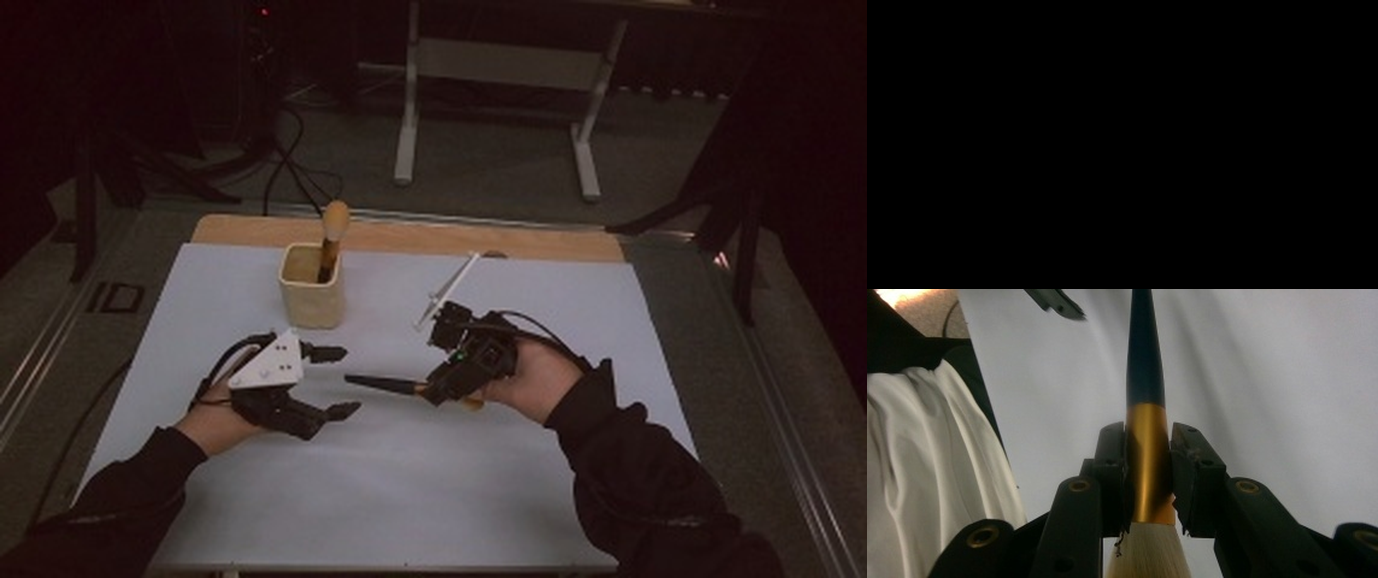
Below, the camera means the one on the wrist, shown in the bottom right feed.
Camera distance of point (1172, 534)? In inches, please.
About 3.3 inches
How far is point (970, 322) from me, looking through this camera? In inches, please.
About 11.8 inches
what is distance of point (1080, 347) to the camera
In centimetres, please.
About 27.6 centimetres
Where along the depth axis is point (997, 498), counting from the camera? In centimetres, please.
About 27.9 centimetres
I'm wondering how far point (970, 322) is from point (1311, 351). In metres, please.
About 0.359 metres
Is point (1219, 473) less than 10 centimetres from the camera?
Yes
